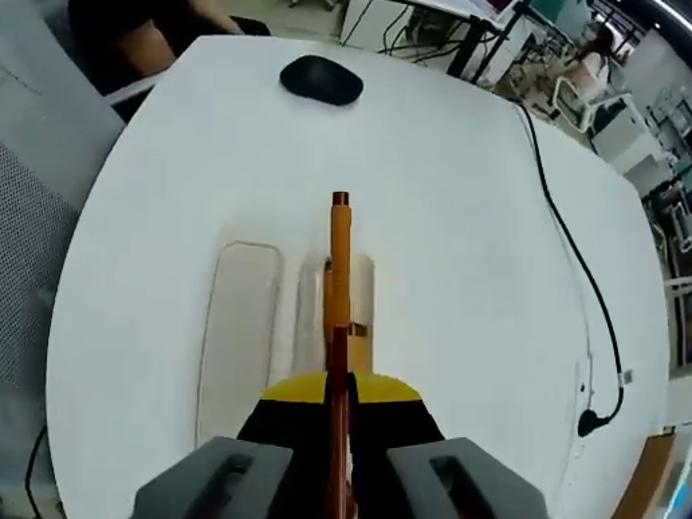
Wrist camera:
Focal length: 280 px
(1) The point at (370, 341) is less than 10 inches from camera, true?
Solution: yep
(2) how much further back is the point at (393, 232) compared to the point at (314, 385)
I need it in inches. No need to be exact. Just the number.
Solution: 6
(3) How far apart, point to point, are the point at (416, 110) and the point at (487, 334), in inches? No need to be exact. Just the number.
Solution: 11
